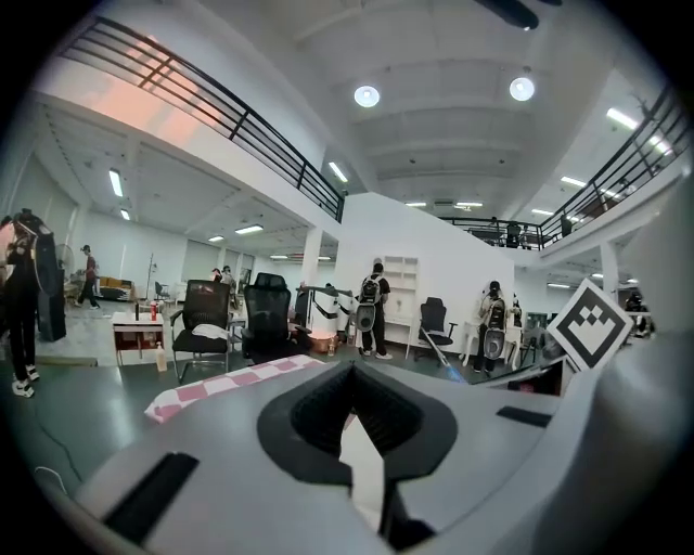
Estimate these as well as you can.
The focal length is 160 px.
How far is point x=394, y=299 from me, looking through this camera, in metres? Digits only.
3.31
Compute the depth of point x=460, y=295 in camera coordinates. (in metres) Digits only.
2.89
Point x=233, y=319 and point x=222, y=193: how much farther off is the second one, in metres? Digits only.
0.50
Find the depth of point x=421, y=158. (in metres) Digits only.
4.90
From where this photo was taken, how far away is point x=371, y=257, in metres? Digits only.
3.66
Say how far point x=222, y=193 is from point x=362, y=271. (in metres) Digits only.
3.31
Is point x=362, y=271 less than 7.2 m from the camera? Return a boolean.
True
